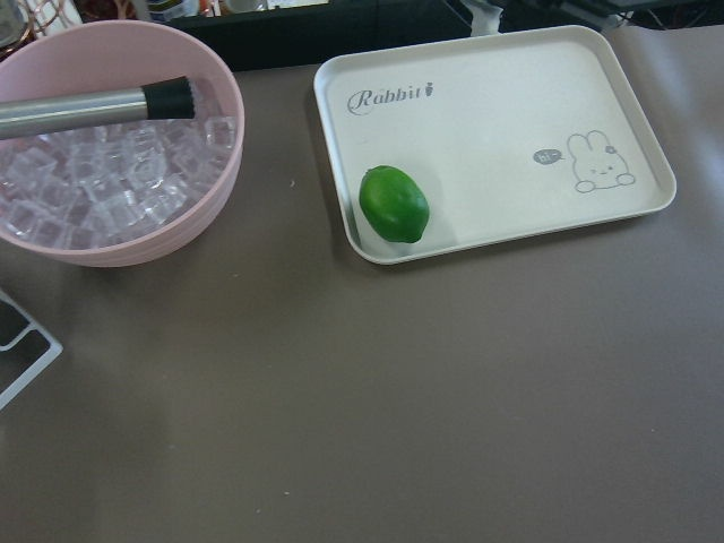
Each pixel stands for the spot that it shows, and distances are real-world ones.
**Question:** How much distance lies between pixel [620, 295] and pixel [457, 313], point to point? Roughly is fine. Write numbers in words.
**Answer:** Fourteen centimetres

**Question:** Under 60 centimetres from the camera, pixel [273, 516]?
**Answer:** Yes

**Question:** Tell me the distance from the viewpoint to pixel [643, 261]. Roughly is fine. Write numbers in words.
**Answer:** Forty-six centimetres

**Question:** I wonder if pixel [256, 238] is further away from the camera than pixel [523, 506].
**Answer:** Yes

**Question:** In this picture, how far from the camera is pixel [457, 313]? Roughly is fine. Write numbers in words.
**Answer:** Forty-four centimetres

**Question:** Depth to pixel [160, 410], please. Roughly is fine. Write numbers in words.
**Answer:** Forty centimetres

